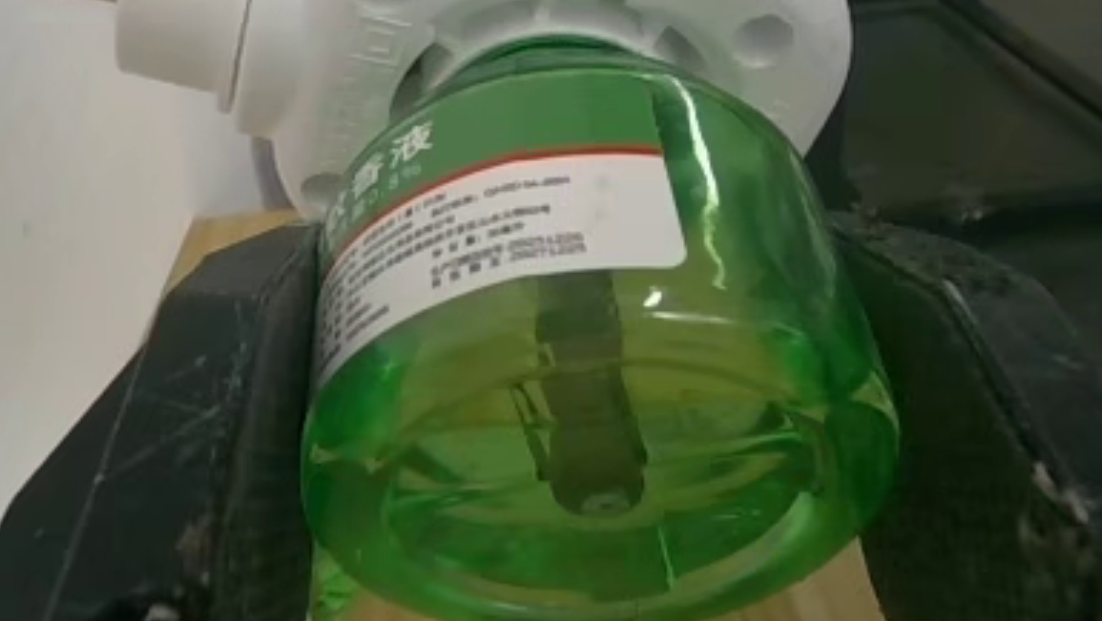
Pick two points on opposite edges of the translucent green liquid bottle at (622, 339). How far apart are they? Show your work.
Actual size ≈ 3.7 cm
Edges: (319, 339), (871, 339)
Apparent size = 871 - 319 = 552 px
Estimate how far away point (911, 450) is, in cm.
7.6
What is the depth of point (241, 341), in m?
0.072
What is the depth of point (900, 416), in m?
0.077
